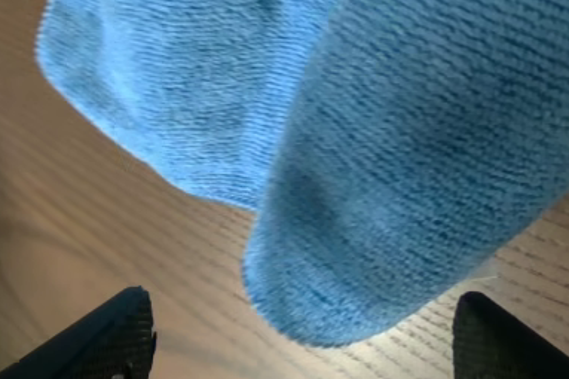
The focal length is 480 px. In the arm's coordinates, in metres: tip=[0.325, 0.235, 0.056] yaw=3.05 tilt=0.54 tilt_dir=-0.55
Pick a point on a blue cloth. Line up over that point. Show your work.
Blue cloth: at (372, 57)
Spot straight below the gripper: (328, 300)
Gap right in the image ≈ 0.007 m
Gap up in the image ≈ 0.052 m
Image right, in the arm's axes = (cos(yaw), sin(yaw)) = (cos(3.05), sin(3.05)) = (-0.996, 0.091)
Image up, in the arm's axes = (-sin(yaw), cos(yaw)) = (-0.091, -0.996)
Move = gap right * image right + gap up * image up = 0.007 * (-0.996, 0.091) + 0.052 * (-0.091, -0.996) = (-0.012, -0.051) m
New position = tip + move = (0.325, 0.235) + (-0.012, -0.051) = (0.313, 0.184) m
Length of the move = sqrt((-0.012)^2 + (-0.051)^2) = 0.052 m
Lined up before moving (within 0.02 m)? 0.052 >= 0.02, so no
